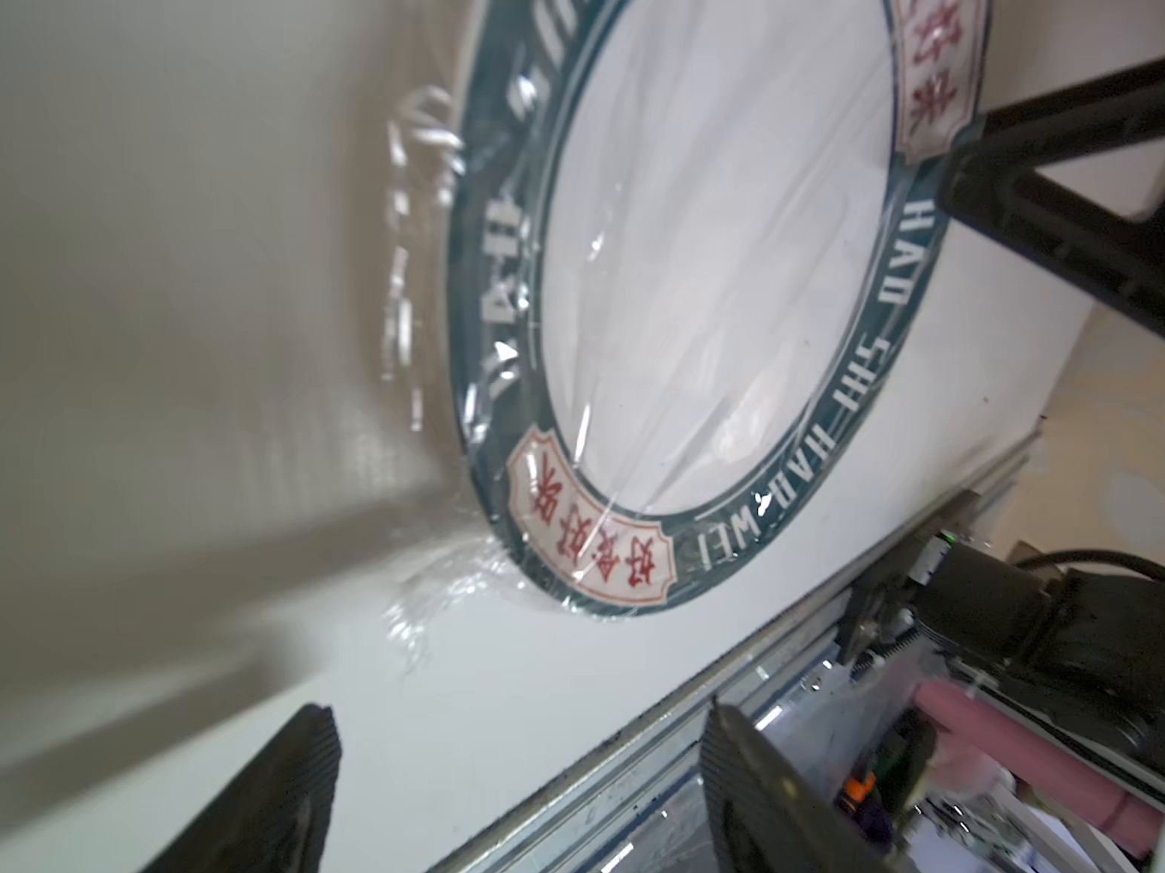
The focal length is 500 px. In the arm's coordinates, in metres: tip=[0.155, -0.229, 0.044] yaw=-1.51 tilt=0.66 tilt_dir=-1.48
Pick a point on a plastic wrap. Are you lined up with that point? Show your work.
Plastic wrap: at (665, 219)
Spot straight below the gripper: (433, 619)
Offset right in the image ≈ 0.059 m
Offset up in the image ≈ 0.081 m
Image right, in the arm's axes = (cos(yaw), sin(yaw)) = (cos(-1.51), sin(-1.51)) = (0.061, -0.998)
Image up, in the arm's axes = (-sin(yaw), cos(yaw)) = (0.998, 0.061)
Move = offset right * image right + offset up * image up = 0.059 * (0.061, -0.998) + 0.081 * (0.998, 0.061) = (0.084, -0.054) m
Goal = tip + move = (0.155, -0.229) + (0.084, -0.054) = (0.239, -0.283) m
Distance to move = sqrt(0.084^2 + (-0.054)^2) = 0.100 m
Lined up (within 0.02 m)? 0.100 >= 0.02, so no
